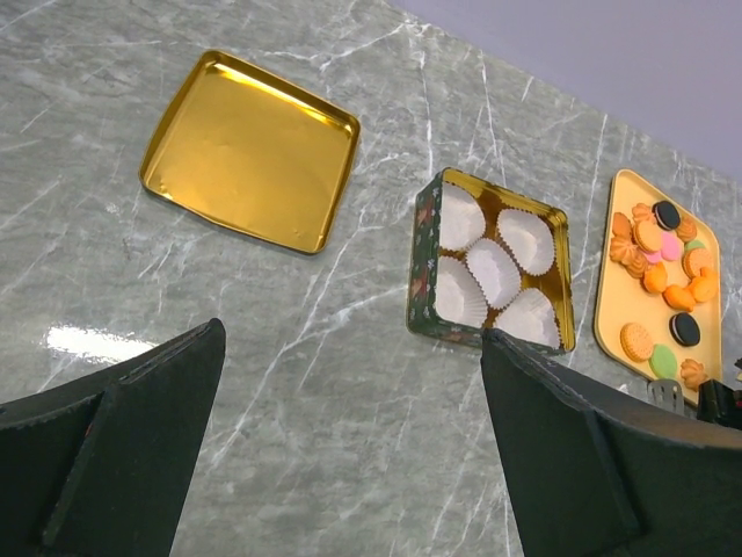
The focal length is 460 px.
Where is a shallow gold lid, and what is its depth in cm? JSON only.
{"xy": [249, 151], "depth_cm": 44.5}
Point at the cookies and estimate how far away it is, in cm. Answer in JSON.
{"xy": [648, 236], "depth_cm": 63.0}
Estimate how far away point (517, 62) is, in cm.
66.3
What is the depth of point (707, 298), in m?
0.645
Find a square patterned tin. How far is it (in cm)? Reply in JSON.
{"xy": [423, 261], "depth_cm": 44.9}
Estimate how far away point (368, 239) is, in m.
0.469
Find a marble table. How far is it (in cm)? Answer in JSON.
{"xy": [348, 464], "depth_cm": 38.8}
